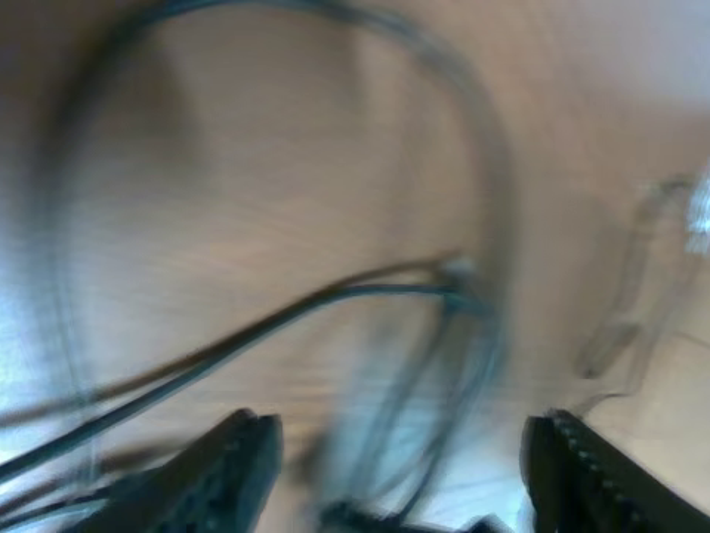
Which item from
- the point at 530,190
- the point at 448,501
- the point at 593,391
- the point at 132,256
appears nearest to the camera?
the point at 132,256

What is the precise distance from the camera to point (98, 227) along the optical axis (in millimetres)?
133

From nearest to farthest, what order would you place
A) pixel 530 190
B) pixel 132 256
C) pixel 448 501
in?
pixel 132 256 → pixel 530 190 → pixel 448 501

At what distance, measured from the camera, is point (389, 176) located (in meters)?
0.194

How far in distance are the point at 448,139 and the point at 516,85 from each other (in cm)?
5.1

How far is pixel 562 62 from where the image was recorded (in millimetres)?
241

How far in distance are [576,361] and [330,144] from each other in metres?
0.366

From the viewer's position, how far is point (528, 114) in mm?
238

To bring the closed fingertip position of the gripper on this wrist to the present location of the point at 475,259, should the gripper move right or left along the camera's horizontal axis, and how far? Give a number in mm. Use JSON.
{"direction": "right", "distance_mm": 57}

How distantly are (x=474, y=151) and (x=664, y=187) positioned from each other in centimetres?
30.6

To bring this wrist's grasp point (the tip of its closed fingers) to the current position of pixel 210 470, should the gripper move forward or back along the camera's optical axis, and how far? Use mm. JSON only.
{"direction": "back", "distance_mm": 24}

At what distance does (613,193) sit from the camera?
0.344 meters

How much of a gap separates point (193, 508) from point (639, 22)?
342 mm

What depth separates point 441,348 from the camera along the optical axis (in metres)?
0.268

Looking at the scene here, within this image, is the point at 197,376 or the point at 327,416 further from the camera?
the point at 327,416

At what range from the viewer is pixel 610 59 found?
27.1 centimetres

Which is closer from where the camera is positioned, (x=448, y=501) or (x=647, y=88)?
(x=647, y=88)

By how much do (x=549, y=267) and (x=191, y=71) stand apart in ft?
0.862

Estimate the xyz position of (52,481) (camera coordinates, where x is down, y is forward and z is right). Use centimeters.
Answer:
(6.5, 15.3, -9.0)

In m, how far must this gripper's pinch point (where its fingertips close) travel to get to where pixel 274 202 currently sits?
0.096

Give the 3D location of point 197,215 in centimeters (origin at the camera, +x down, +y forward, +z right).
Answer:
(-1.5, 14.9, -4.7)

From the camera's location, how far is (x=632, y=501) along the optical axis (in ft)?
0.189

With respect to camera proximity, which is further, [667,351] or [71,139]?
[667,351]

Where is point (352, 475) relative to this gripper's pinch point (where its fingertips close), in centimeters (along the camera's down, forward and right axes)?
(7.8, 16.3, -0.9)

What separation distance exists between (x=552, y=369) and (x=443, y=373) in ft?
0.552

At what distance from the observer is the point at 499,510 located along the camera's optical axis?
0.445 m

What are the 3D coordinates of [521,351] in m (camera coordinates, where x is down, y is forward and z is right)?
(0.063, 0.342, 0.122)
